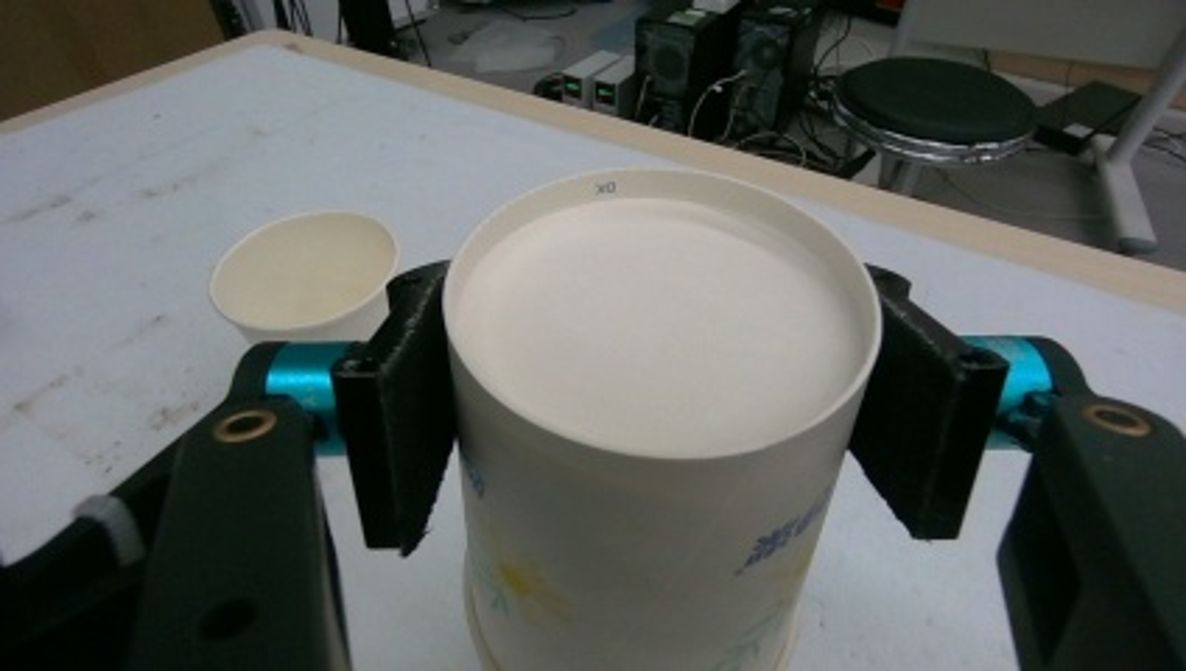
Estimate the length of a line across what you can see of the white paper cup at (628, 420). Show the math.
Physical span ≈ 5.2 cm
Opposite edges: (460, 420), (851, 420)
Apparent span = 851 - 460 = 391 px
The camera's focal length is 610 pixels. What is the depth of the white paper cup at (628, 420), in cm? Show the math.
Depth = focal length × physical span / apparent span = 610 × 5.2 / 391 = 8.1 cm
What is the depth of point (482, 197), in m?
0.412
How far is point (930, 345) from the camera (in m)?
0.078
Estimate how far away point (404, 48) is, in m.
2.345
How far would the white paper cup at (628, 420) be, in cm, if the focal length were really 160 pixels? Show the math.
Depth = focal length × physical span / apparent span = 160 × 5.2 / 391 = 2.1 cm
